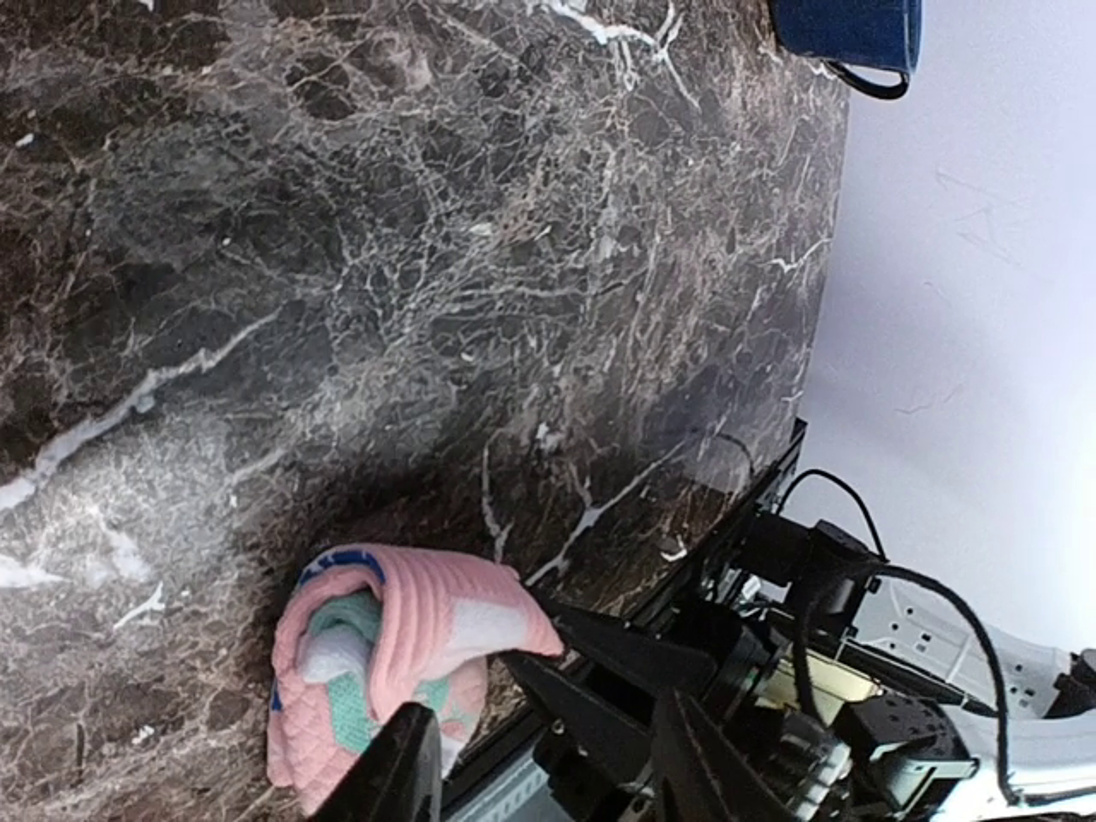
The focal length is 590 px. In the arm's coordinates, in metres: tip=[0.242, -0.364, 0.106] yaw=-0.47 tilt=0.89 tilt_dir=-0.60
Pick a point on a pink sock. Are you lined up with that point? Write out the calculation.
Pink sock: at (403, 660)
Where the gripper would land if it went straight down: (271, 513)
Offset right in the image ~ 0.004 m
Offset up in the image ~ -0.025 m
Image right, in the arm's axes = (cos(yaw), sin(yaw)) = (cos(-0.47), sin(-0.47)) = (0.892, -0.453)
Image up, in the arm's axes = (-sin(yaw), cos(yaw)) = (0.453, 0.892)
Move = offset right * image right + offset up * image up = 0.004 * (0.892, -0.453) + (-0.025) * (0.453, 0.892) = (-0.008, -0.024) m
New position = tip + move = (0.242, -0.364) + (-0.008, -0.024) = (0.234, -0.388) m
Length of the move = sqrt((-0.008)**2 + (-0.024)**2) = 0.025 m
Lined up (within 0.02 m)? 0.025 >= 0.02, so no
